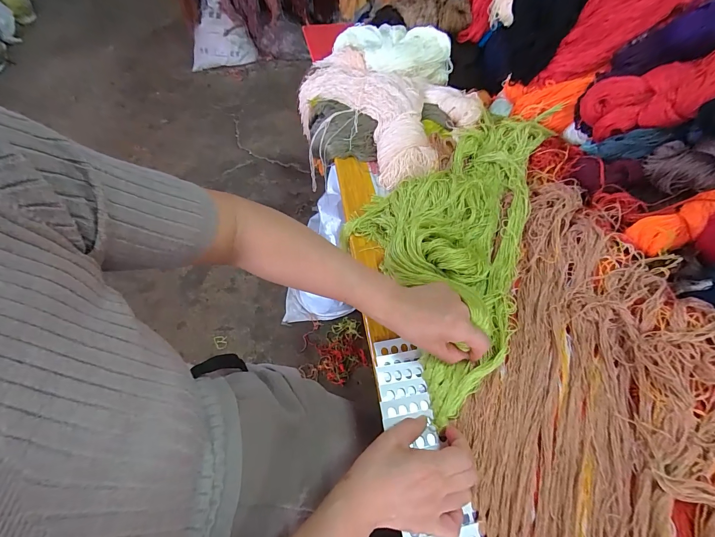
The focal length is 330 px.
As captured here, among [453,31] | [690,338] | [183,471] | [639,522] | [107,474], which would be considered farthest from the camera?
[453,31]

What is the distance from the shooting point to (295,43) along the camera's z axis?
2105 mm

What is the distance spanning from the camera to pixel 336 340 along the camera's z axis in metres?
1.095

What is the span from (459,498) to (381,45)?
2.782 feet

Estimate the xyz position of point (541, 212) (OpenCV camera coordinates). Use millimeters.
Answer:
(272, -83, 489)

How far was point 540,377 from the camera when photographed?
38.9cm

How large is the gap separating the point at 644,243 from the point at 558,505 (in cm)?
31.8

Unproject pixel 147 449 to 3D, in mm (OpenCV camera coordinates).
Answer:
(-141, 122, 223)

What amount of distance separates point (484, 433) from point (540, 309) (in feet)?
0.568

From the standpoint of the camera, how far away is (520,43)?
66.8 cm

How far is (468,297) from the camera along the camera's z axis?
39.0cm

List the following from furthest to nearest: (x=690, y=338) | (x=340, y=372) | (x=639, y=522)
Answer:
(x=340, y=372) > (x=690, y=338) > (x=639, y=522)

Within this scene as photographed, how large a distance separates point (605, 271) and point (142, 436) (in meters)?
0.512

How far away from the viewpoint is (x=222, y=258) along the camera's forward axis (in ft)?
1.301

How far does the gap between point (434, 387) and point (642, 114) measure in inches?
18.15

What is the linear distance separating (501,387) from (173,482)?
340 mm

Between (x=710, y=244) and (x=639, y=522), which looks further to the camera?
(x=710, y=244)

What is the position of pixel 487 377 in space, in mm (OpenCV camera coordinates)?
(156, 131, 397)

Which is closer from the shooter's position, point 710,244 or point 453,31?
point 710,244

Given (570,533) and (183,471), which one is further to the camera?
(570,533)

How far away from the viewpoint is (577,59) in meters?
0.572

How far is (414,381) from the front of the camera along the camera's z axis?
0.412 m

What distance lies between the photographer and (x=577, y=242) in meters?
0.452
